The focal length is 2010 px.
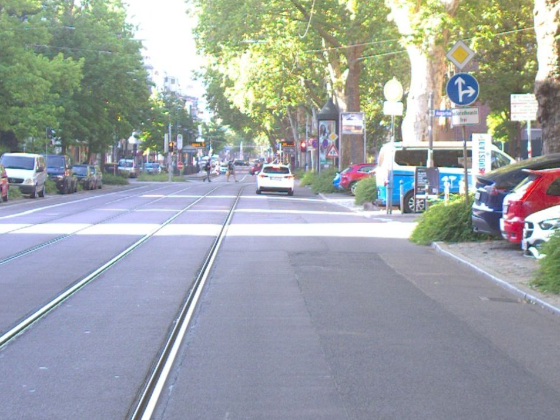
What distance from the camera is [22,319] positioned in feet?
63.0

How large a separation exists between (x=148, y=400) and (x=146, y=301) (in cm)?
887

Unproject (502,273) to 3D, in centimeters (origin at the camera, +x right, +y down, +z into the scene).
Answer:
(312, 89, 2831)

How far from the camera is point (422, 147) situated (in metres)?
57.4

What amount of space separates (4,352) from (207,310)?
5071 mm

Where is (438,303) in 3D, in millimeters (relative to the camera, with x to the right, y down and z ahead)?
(1765, 1040, 22493)

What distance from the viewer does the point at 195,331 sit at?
18.5 m

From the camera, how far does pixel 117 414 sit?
39.9ft

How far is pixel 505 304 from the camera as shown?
896 inches

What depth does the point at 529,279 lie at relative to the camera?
87.0 feet

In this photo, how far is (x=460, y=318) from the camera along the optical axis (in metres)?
20.4

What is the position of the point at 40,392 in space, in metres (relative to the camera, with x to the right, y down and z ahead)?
(-1.59, 1.20, 13.35)

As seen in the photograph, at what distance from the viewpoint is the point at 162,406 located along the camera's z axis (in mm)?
12884

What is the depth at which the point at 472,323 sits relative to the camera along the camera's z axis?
64.7 feet
